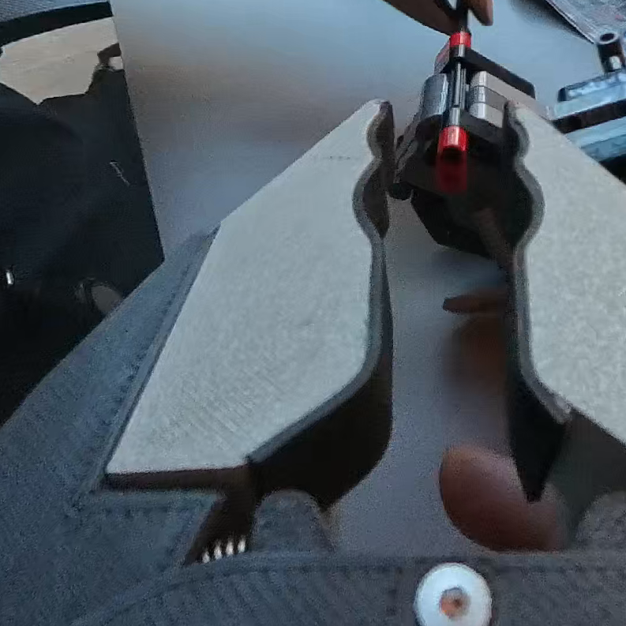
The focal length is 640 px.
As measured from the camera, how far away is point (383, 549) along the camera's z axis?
18.3cm

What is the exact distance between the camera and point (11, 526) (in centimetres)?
7.2

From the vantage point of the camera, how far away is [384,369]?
0.269 ft

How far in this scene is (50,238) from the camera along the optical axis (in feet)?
1.026

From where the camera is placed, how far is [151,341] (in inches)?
3.37

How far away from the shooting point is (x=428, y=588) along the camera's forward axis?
5.7cm

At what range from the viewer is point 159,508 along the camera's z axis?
0.231 feet

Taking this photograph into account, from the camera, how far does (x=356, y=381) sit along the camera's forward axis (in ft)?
0.249

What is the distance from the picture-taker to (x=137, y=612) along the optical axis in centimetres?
6.0
